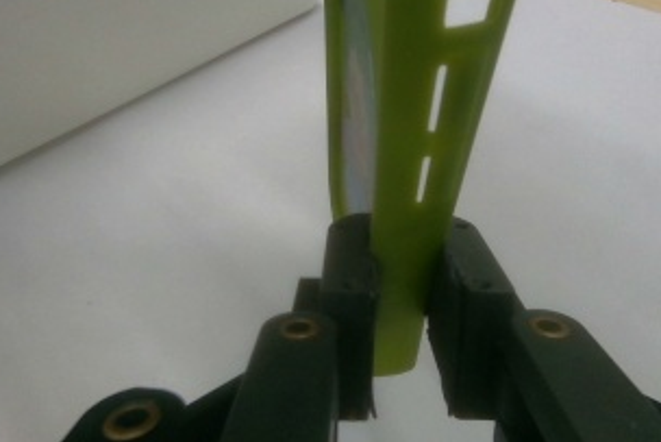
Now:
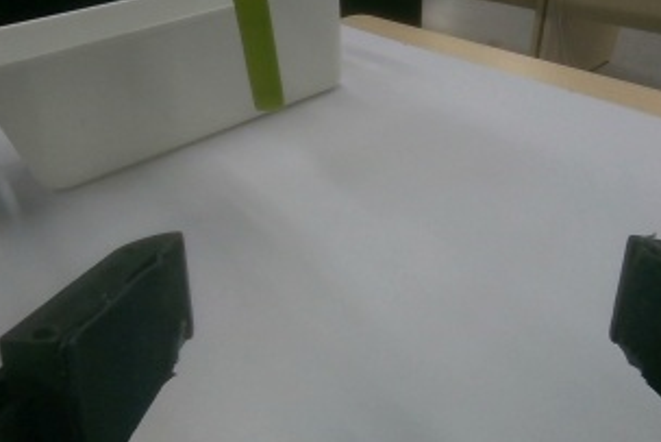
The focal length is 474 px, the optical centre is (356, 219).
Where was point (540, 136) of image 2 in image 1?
[579, 70]
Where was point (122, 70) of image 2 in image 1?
[15, 16]
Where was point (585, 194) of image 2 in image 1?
[647, 158]
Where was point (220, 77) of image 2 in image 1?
[158, 12]
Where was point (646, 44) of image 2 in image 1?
out of view
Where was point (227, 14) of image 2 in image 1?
out of view
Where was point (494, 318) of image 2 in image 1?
hidden
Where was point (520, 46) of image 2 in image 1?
out of view
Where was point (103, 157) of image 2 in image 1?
[17, 135]
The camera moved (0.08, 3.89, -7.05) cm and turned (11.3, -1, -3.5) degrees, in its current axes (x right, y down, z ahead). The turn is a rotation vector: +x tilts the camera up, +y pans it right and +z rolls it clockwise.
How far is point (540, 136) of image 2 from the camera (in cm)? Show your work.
Match in image 1: (579, 70)
Lens distortion: small
With the camera's turn undone = (579, 70) rotated by (-11.3, 1, 3.5) degrees = (586, 181)
Parallax in x = 586 − 540 = 46 px
Pixels from centre = 586 − 356 = 230 px
Depth = (focal length × move right − pixels from centre × move ahead) / parallax = (474 × 0.08 − 230 × (-7.05)) / 46 = (37.92 − (-1621.5)) / 46 = 1659.42 / 46 = 36.1 cm
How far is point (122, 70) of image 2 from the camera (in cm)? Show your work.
Match in image 1: (15, 16)
Lens distortion: small
With the camera's turn undone = (15, 16) rotated by (-11.3, 1, 3.5) degrees = (58, 103)
Parallax in x = 58 − 122 = -64 px
Pixels from centre = 58 − 356 = -298 px
Depth = (focal length × move right − pixels from centre × move ahead) / parallax = (474 × 0.08 − (-298) × (-7.05)) / (-64) = (37.92 − 2100.9) / (-64) = -2062.98 / (-64) = 32.2 cm
